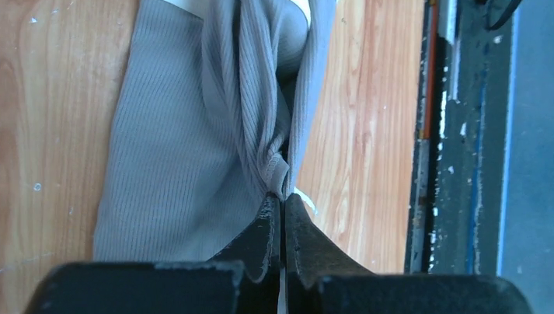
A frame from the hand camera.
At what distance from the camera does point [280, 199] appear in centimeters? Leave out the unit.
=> 13.3
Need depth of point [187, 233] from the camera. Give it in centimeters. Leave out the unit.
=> 16.3
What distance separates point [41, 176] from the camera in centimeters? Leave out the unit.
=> 14.4
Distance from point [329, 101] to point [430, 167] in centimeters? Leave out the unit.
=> 13.9
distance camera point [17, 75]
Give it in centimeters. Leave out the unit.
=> 13.9
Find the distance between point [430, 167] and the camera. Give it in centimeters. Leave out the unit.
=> 30.3
